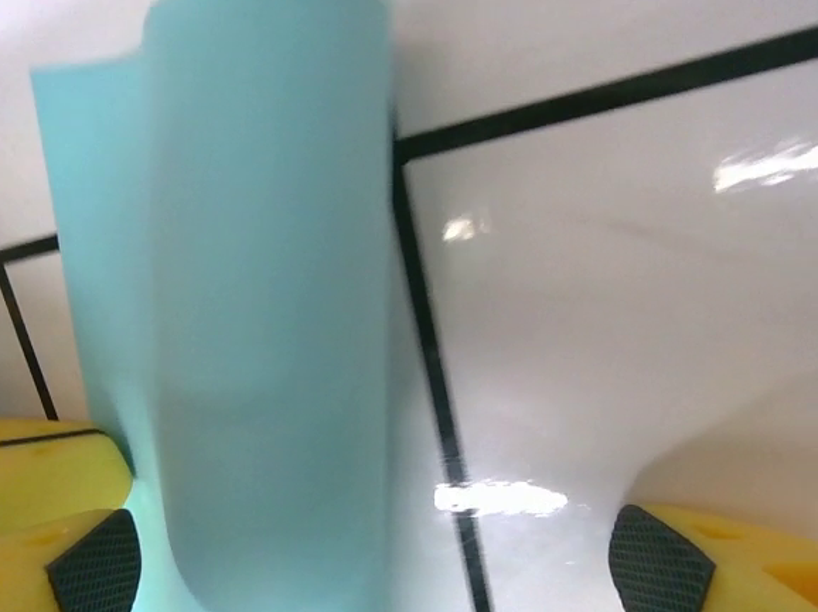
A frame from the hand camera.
<question>Side offset from my fingertips to the teal-blue paper at pixel [218, 164]?</question>
<answer>Compared with the fingertips, the teal-blue paper at pixel [218, 164] sits off to the side by 20 millimetres left.</answer>
<question>In the hand cam, gripper up or down to aim squarely at the teal-blue paper at pixel [218, 164]?</question>
<answer>To face the teal-blue paper at pixel [218, 164] head-on, the arm should shift in its camera frame up.</answer>
